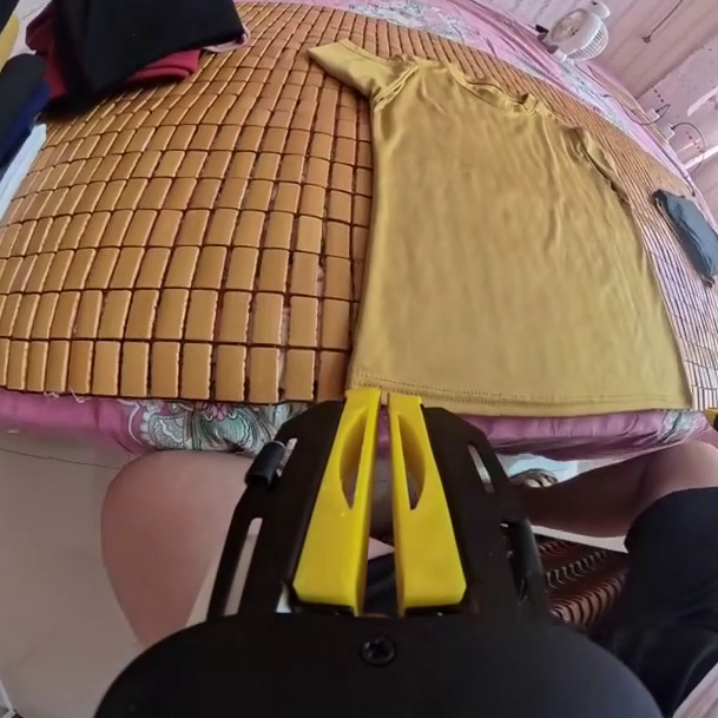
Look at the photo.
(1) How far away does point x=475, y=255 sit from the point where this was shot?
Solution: Roughly 0.278 m
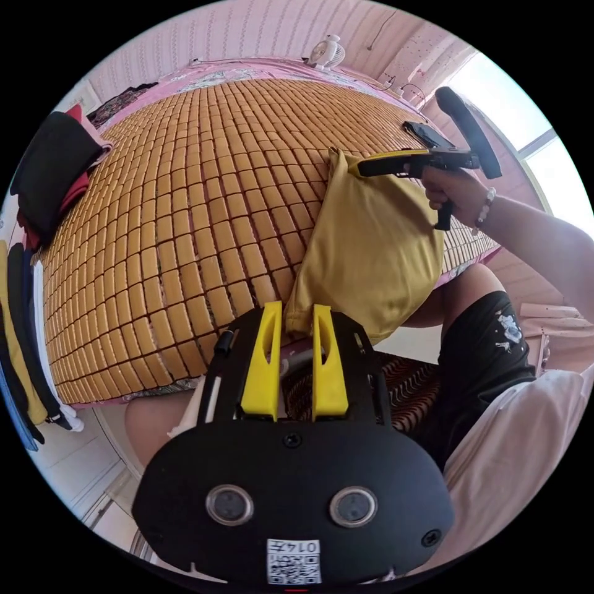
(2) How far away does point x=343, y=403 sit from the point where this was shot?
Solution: Roughly 0.062 m
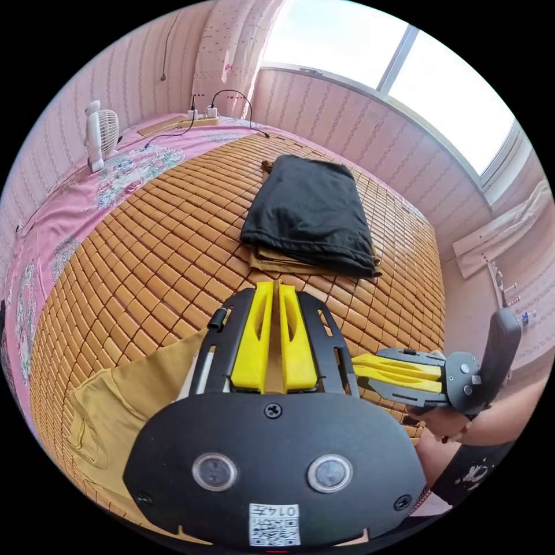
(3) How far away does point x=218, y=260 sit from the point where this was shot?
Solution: Roughly 0.213 m
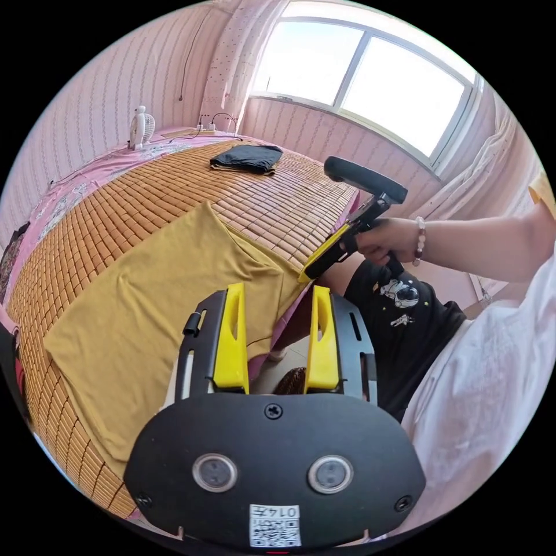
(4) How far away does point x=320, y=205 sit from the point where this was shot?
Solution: Roughly 0.438 m
